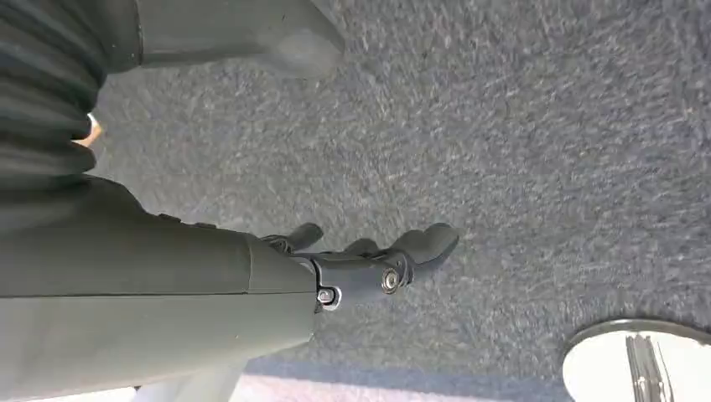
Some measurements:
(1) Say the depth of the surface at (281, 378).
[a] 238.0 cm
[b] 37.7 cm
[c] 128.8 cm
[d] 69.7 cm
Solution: c
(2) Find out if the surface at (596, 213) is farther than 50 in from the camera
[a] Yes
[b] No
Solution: b
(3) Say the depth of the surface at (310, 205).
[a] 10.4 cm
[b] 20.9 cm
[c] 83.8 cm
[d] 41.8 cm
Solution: c
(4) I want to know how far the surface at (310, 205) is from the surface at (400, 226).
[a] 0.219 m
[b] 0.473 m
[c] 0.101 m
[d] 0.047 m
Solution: a
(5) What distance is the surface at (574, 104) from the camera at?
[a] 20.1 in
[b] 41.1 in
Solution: a
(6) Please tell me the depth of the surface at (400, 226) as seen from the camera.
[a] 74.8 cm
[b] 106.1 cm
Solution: a
